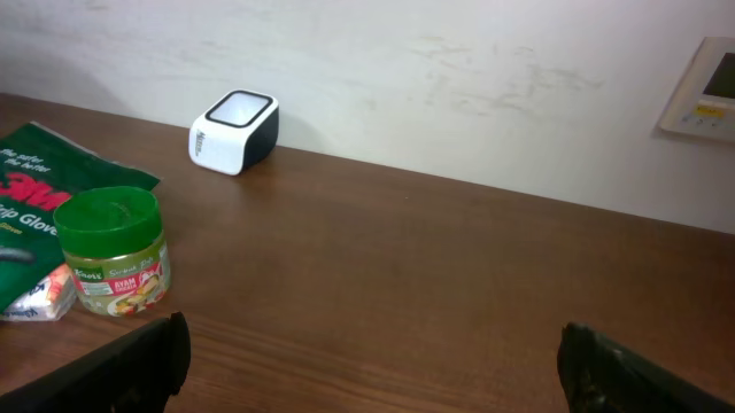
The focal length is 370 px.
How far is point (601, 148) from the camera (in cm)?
56.9
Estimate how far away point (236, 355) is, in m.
0.28
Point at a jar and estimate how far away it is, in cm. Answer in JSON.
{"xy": [108, 218], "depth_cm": 26.7}
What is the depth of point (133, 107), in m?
0.66
